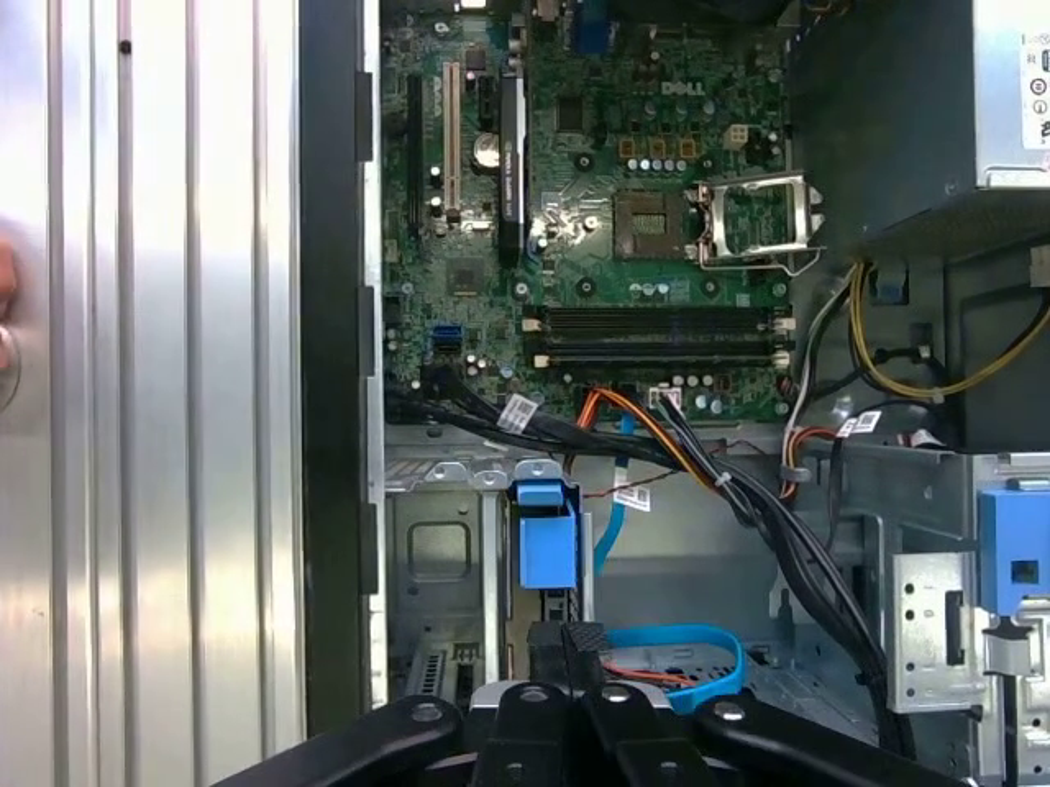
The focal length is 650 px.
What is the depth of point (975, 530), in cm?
25.0
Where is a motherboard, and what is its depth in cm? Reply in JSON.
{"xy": [552, 143], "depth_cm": 38.7}
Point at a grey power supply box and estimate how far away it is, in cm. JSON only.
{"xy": [921, 99], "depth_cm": 28.5}
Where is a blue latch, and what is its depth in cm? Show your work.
Location: (548, 515)
Endpoints: (546, 480), (549, 589)
Apparent size = √((549 - 546)² + (589 - 480)²) = 109 px
Real size ≈ 4.1 cm
Distance = focal length × real size / apparent size = 650 × 4.1 / 109 = 24.4 cm
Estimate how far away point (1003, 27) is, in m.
0.256
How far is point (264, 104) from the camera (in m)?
0.394
